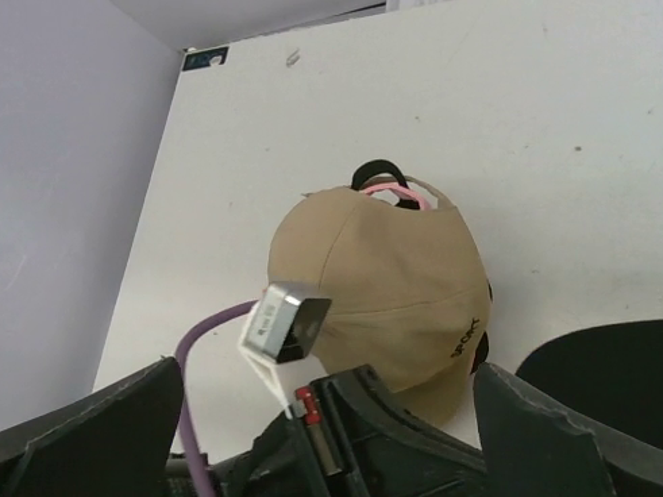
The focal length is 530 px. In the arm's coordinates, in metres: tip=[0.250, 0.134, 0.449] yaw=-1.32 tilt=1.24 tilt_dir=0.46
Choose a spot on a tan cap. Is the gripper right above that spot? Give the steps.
Tan cap: pixel (400, 273)
Where the gripper would land: (572, 448)
Error right in the picture: about -0.073 m
Error up in the picture: about 0.117 m
Picture right, in the arm's axes = (cos(yaw), sin(yaw)) = (cos(-1.32), sin(-1.32)) = (0.248, -0.969)
Picture up, in the arm's axes = (-sin(yaw), cos(yaw)) = (0.969, 0.248)
Move = error right * picture right + error up * picture up = -0.073 * (0.248, -0.969) + 0.117 * (0.969, 0.248) = (0.095, 0.100) m
Target = tip + move = (0.250, 0.134) + (0.095, 0.100) = (0.345, 0.234) m
Length of the move = sqrt(0.095^2 + 0.100^2) = 0.138 m
Lined up (within 0.02 m)? 0.138 >= 0.02, so no
